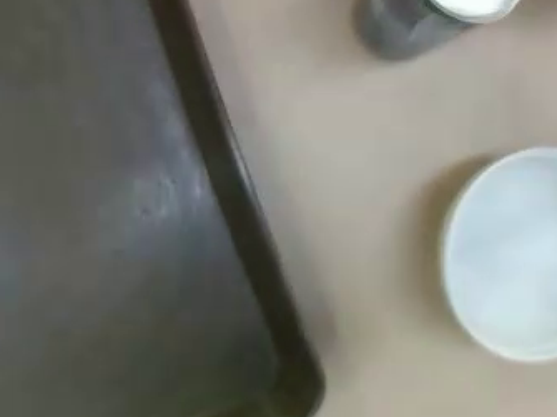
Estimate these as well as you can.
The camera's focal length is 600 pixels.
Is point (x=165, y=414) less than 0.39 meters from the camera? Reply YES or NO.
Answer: YES.
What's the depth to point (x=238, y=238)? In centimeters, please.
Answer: It's roughly 30.6 centimeters from the lens.
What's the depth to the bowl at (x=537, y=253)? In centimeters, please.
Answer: The depth is 32.4 centimeters.
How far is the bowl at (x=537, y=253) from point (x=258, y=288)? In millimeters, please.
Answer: ~161 millimeters
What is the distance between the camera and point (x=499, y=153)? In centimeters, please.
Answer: Looks like 32.9 centimeters.
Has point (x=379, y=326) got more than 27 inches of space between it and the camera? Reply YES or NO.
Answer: NO.
